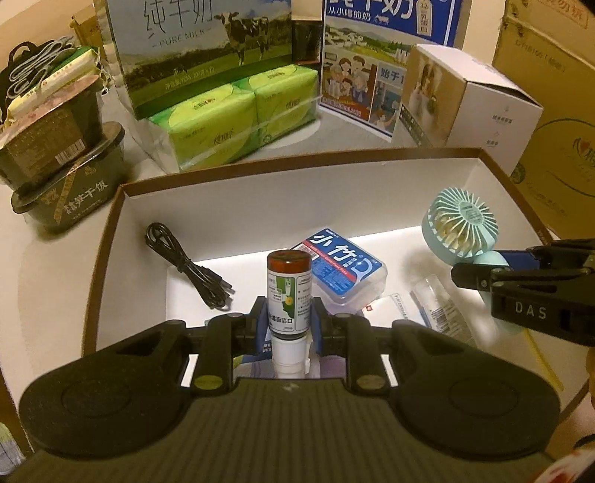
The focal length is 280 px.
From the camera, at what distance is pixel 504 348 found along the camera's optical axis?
21.2 centimetres

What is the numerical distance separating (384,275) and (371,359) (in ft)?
0.534

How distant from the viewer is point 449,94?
220 millimetres

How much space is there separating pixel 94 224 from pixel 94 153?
0.098m

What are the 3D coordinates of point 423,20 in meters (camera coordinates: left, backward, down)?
(-0.184, -0.264, -0.297)

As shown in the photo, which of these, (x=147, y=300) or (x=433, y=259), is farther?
(x=433, y=259)

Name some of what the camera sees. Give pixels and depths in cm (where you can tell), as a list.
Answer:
- small brown bottle (289, 292): 13.1 cm
- clear tube (439, 300)
- blue-labelled clear plastic case (343, 268)
- black USB cable (186, 261)

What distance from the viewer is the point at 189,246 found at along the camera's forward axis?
0.257 m

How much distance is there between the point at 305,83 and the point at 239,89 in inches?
4.33

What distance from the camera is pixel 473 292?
0.837 ft

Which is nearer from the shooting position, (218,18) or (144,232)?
(144,232)

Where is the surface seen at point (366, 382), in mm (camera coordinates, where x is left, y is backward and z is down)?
(-19, -61, 37)

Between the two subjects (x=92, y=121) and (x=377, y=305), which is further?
(x=92, y=121)

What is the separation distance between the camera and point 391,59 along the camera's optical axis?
0.342m

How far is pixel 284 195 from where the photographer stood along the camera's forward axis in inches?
9.06

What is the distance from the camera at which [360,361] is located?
0.071 meters

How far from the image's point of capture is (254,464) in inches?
1.45

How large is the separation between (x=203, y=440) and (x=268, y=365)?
150mm
